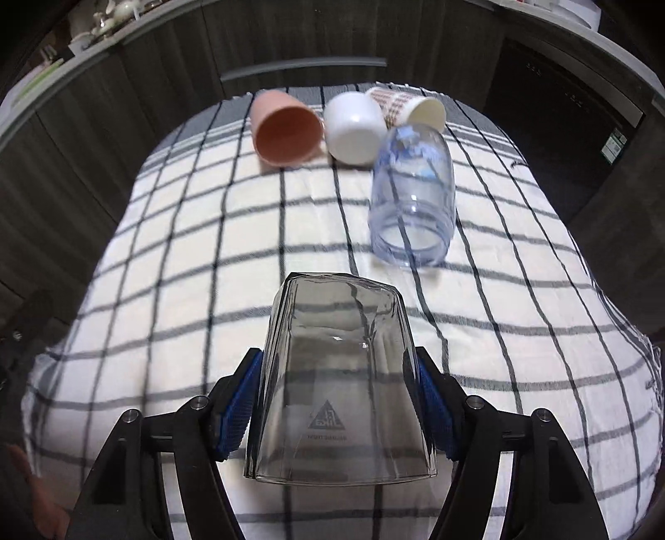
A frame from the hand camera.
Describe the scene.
A black gripper with blue pads holds a smoky transparent cup over a table covered by a white cloth with dark grid lines. A pink cup, a white cup, a patterned cup and a clear bluish cup lie on their sides farther back. Dark cabinets surround the table.
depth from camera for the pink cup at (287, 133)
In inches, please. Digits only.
10.0
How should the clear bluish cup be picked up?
Grip it gently around its sides, since it is lying down and could roll.
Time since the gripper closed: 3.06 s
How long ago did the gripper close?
The gripper closed 3.06 s ago.
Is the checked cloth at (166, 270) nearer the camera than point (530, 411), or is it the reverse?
point (530, 411)
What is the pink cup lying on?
The pink cup is lying on the white cloth with dark grid lines.
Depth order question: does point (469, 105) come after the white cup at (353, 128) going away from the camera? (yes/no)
yes
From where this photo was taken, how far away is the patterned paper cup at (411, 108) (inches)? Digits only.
8.5
